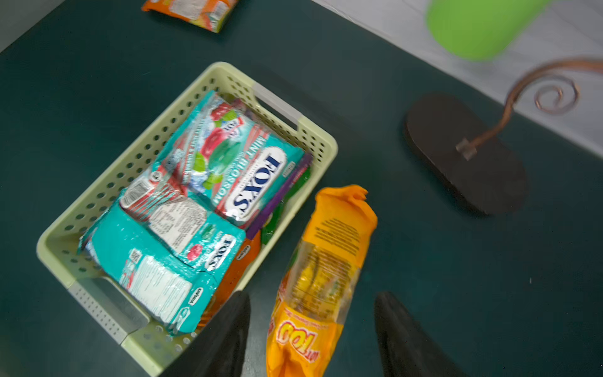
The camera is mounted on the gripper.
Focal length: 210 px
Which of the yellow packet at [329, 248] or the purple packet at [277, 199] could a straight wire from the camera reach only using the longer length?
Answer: The purple packet.
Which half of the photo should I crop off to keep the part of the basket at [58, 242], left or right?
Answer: Right.
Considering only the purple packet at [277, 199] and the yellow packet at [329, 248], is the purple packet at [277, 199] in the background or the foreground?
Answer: The background.
